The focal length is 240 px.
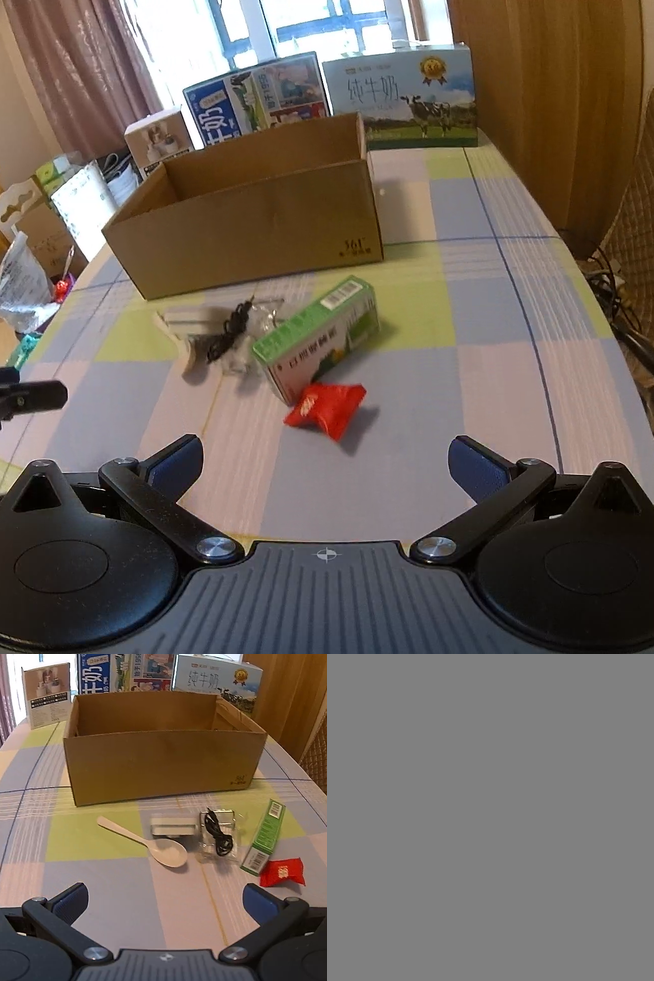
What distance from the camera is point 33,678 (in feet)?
1.595

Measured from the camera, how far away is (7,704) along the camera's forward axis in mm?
1221

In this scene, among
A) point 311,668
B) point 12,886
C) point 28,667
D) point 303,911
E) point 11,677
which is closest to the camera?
point 303,911

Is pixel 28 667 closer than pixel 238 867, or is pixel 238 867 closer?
pixel 238 867

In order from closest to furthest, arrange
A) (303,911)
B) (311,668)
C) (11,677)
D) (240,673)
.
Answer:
1. (303,911)
2. (240,673)
3. (311,668)
4. (11,677)

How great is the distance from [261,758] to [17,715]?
1.601 meters

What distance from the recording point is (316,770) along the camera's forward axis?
91.2 cm

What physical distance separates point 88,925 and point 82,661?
634 millimetres

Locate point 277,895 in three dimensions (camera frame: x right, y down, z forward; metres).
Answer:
(0.160, 0.108, 0.293)

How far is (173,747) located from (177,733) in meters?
0.024

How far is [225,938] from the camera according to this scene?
247 mm

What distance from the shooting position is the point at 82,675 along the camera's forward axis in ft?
1.816

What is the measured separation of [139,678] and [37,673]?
292 mm

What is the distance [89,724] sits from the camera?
48.7cm

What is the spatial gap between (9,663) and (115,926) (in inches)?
65.72

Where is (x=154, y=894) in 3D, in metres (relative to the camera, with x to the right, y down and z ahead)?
(-0.011, 0.095, 0.286)

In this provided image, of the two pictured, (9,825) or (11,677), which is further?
(11,677)

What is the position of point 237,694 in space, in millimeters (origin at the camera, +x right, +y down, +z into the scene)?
(232, -395, 661)

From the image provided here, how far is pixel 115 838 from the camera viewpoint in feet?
1.133

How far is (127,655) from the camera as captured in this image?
1.779 ft

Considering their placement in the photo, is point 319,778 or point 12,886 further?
point 319,778

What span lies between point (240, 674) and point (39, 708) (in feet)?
1.966

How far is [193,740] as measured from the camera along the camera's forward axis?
1.144 ft
